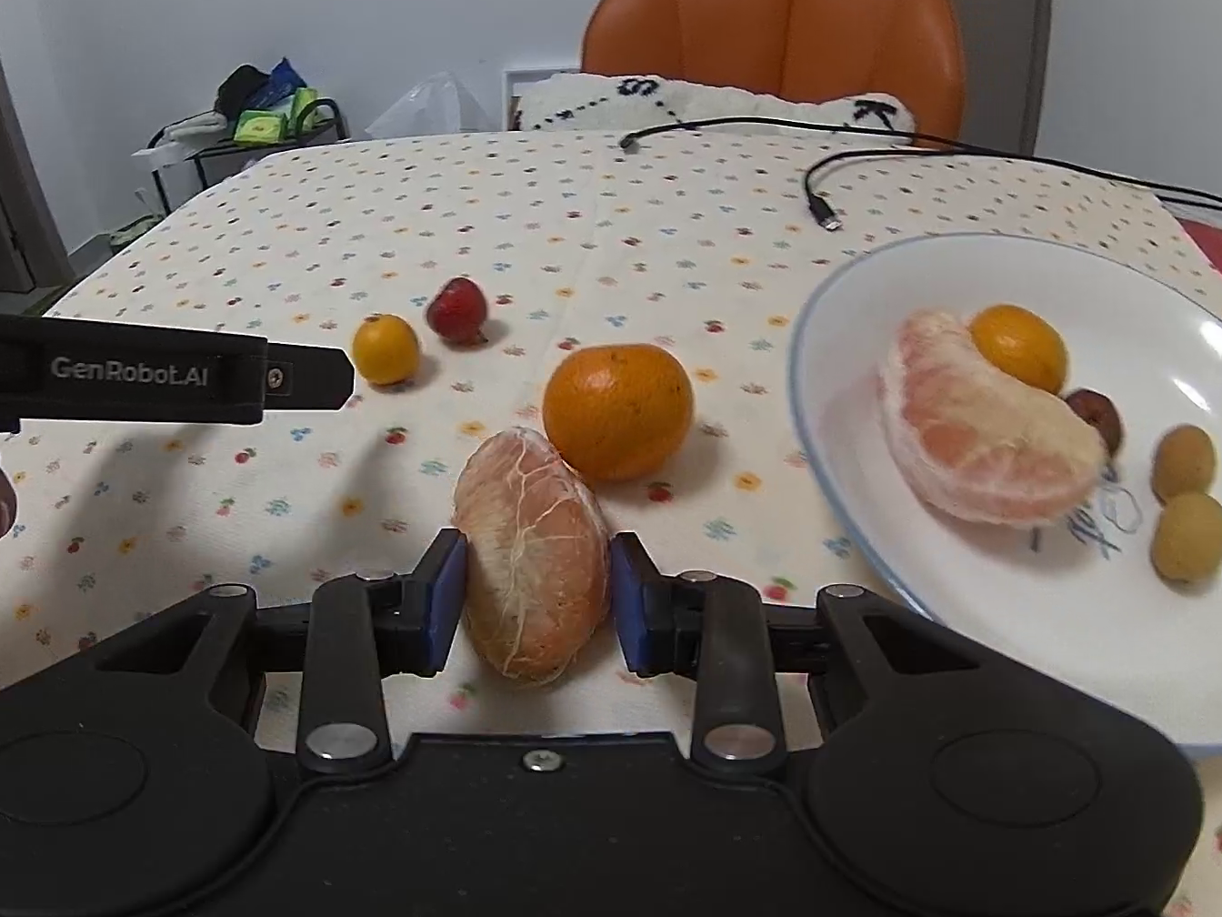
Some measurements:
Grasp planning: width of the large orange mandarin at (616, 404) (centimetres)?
about 4.2 centimetres
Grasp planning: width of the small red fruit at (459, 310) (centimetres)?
about 2.1 centimetres
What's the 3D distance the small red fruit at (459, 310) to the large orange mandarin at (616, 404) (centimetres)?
about 9.6 centimetres
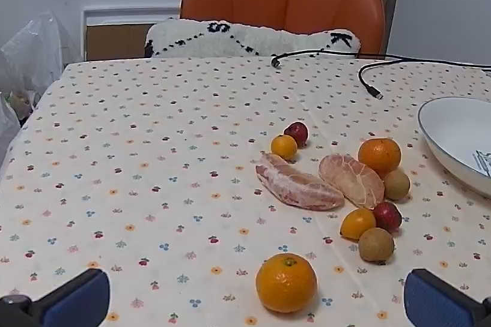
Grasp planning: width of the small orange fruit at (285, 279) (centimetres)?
about 3.8 centimetres
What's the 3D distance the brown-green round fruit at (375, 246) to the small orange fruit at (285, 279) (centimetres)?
about 8.6 centimetres
